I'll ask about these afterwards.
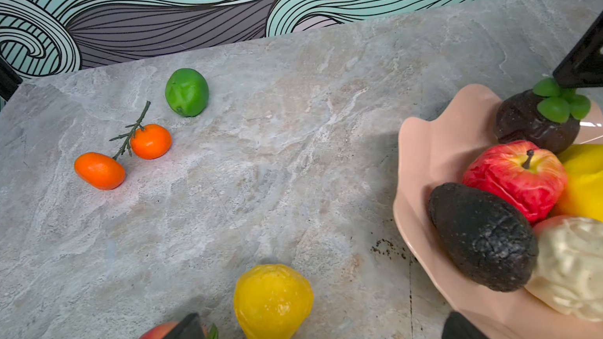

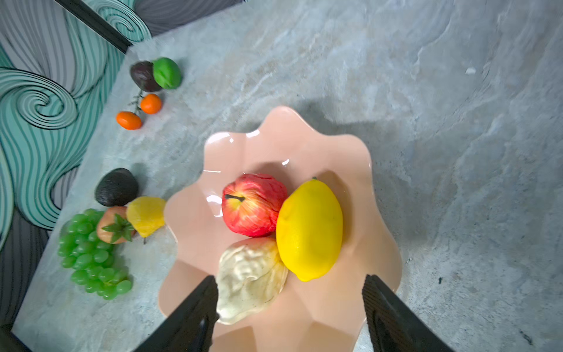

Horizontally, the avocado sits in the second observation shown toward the left.
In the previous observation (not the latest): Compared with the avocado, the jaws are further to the left in the image.
